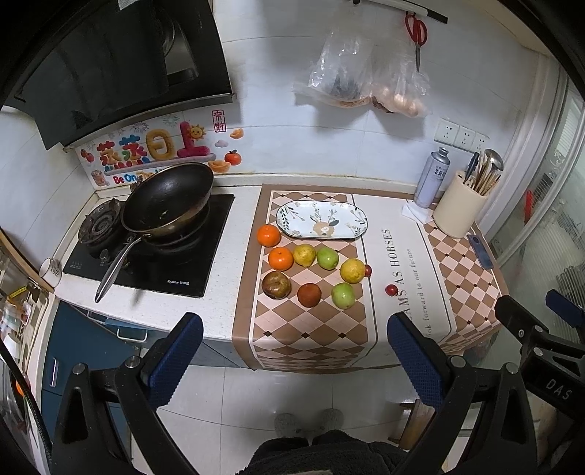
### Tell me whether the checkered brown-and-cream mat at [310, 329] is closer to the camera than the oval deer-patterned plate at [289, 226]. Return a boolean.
True

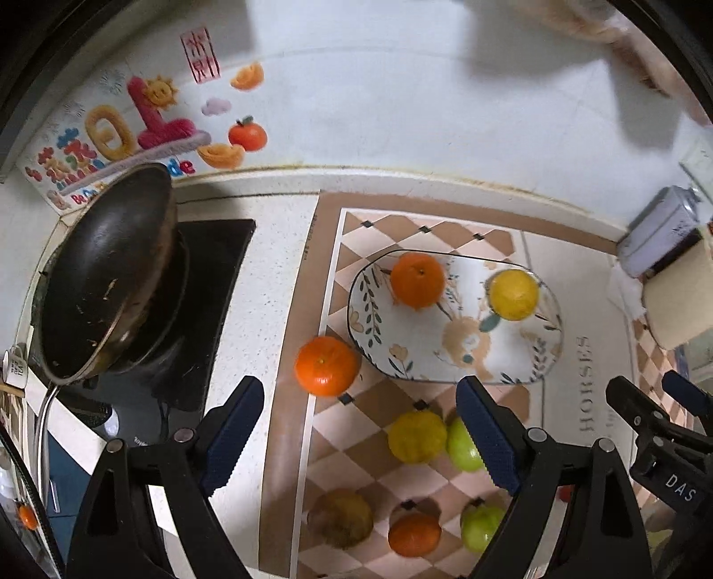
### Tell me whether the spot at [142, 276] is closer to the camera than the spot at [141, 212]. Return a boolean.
True

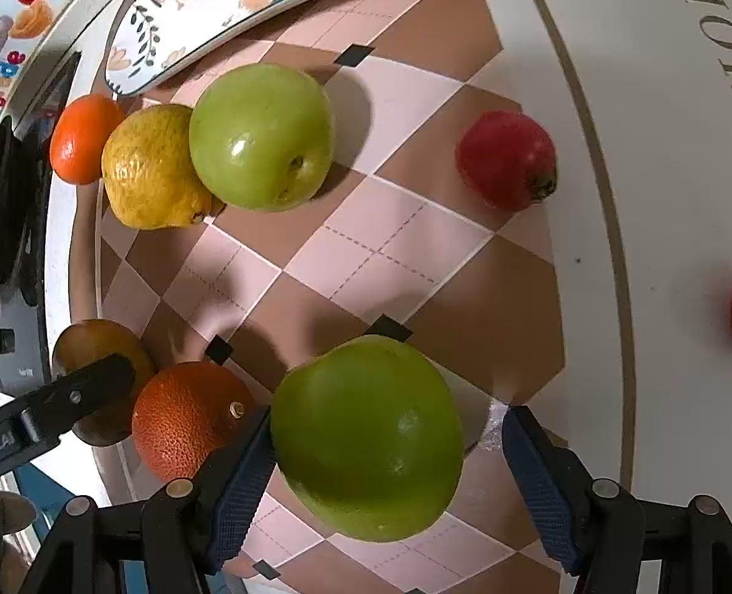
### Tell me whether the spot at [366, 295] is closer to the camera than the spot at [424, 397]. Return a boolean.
False

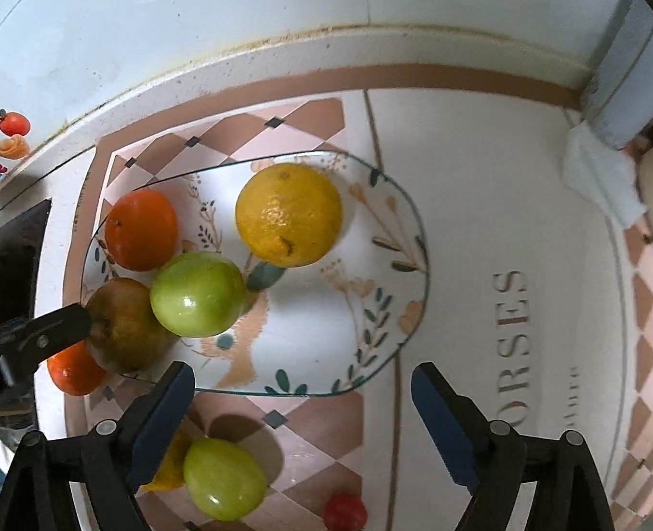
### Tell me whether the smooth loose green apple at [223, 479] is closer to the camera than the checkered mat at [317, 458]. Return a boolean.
True

